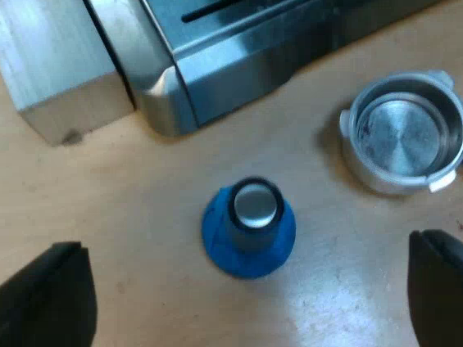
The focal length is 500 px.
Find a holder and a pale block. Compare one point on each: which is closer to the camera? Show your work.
Holder: pixel (404, 130), depth ~ 27.1 cm
Pale block: pixel (43, 52), depth ~ 24.4 cm
Comparison: 24.4 < 27.1
Answer: pale block
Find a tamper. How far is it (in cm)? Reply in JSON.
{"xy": [248, 228], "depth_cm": 20.6}
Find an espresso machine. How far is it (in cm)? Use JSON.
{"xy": [240, 28], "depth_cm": 24.5}
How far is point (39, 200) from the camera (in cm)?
27.6
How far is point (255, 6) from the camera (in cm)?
24.8
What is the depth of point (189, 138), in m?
0.288
